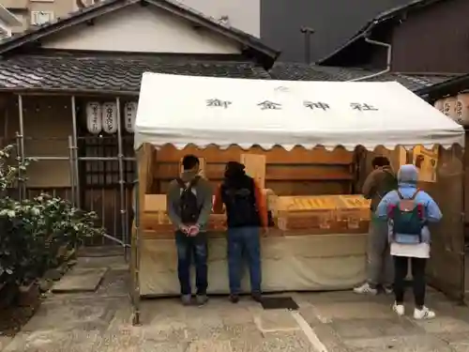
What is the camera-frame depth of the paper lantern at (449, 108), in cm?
851.6
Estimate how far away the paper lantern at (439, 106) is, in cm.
890.6
